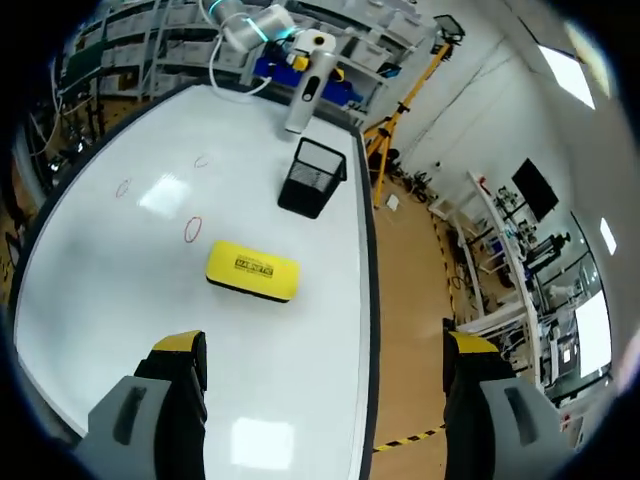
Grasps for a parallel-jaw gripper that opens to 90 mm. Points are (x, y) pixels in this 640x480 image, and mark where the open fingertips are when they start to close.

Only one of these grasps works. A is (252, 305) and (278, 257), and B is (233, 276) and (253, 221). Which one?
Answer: A

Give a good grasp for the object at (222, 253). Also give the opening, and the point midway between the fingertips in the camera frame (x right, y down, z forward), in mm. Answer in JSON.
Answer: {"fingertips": [[239, 305], [275, 253]], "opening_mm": 87, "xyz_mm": [-83, 41, 249]}

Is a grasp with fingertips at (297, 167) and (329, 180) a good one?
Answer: No

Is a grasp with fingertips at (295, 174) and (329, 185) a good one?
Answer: No

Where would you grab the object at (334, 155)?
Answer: [[286, 162], [340, 186]]

